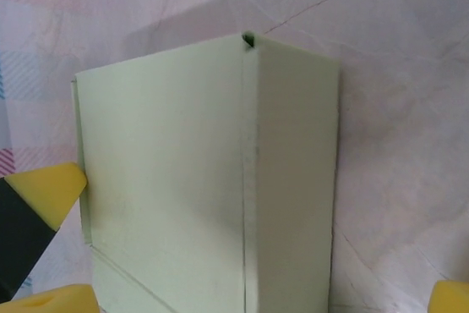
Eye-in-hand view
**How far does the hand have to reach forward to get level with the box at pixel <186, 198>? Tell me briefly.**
Something like 3.3 cm.

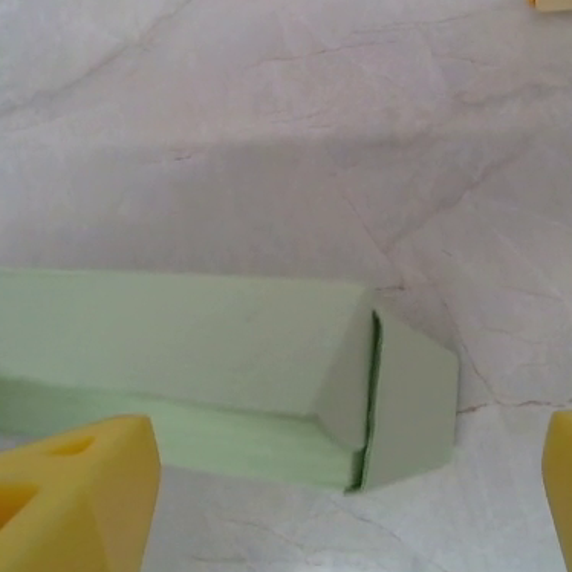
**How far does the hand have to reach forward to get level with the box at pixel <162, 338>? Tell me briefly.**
Something like 4.6 cm.

